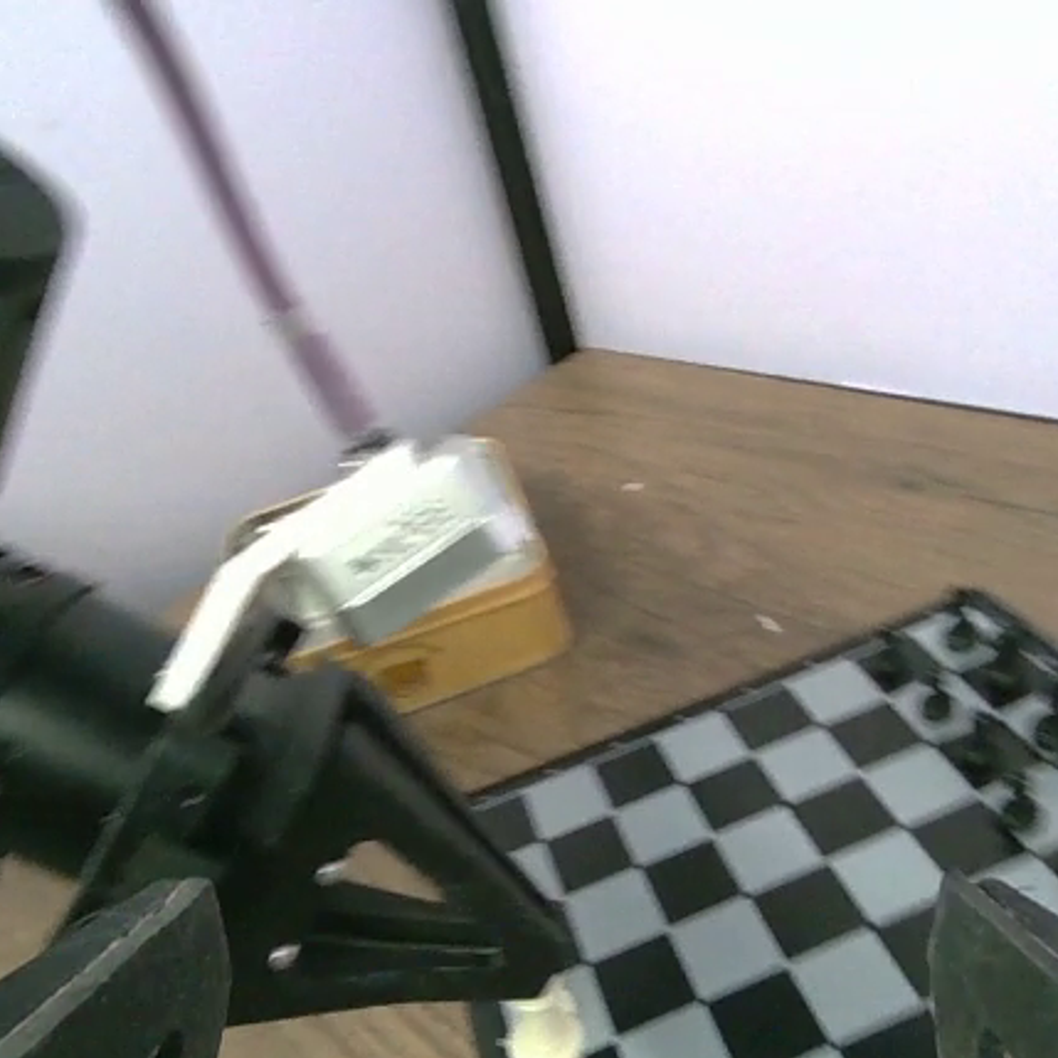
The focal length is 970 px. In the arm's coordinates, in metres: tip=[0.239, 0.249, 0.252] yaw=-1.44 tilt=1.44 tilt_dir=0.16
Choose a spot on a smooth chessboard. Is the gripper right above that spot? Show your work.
Smooth chessboard: pixel (748, 852)
Where the gripper would land: below the image
Offset right in the image ≈ 0.015 m
Offset up in the image ≈ 0.194 m
Image right, in the arm's axes = (cos(yaw), sin(yaw)) = (cos(-1.44), sin(-1.44)) = (0.130, -0.991)
Image up, in the arm's axes = (-sin(yaw), cos(yaw)) = (0.991, 0.130)
Move = offset right × image right + offset up × image up = 0.015 × (0.130, -0.991) + 0.194 × (0.991, 0.130) = (0.194, 0.010) m
Goal = tip + move = (0.239, 0.249) + (0.194, 0.010) = (0.433, 0.259) m
Length of the move = √(0.194² + 0.010²) = 0.194 m
Lined up (within 0.02 m)? 0.194 ≥ 0.02, so no
